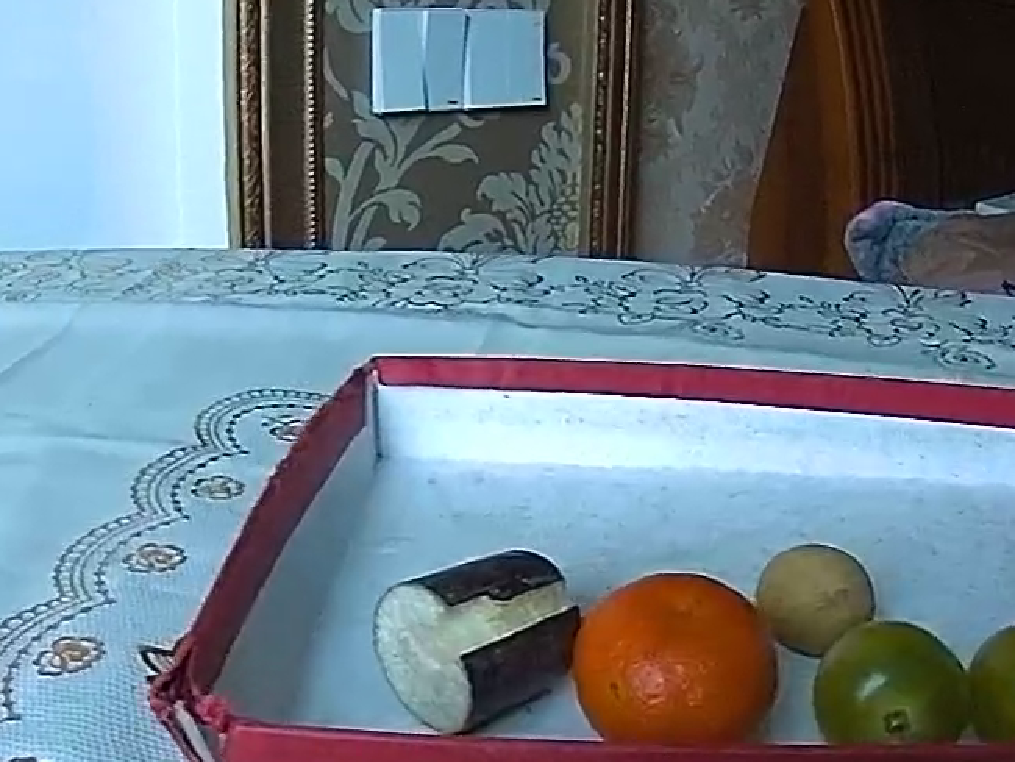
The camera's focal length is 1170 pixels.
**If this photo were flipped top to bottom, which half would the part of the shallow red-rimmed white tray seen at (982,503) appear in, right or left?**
Right

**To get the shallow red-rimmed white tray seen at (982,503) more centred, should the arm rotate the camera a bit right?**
Yes

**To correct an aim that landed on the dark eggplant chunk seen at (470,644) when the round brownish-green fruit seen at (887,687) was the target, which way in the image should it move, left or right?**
Right

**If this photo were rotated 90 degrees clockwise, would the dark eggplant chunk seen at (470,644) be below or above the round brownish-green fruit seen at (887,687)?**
Above

